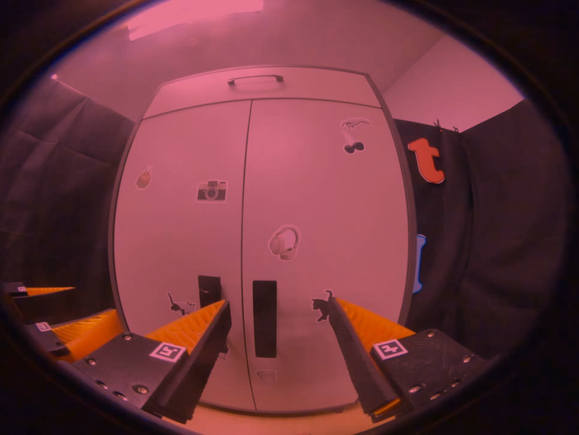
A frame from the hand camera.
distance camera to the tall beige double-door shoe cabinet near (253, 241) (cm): 22.8
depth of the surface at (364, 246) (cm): 22.6
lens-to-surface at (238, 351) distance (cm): 20.1
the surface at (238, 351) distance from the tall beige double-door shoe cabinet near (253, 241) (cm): 18.3
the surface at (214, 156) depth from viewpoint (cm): 24.7
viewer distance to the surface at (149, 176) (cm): 24.5
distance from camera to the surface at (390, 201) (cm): 23.6
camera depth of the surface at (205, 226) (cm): 23.1
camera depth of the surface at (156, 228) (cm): 23.1
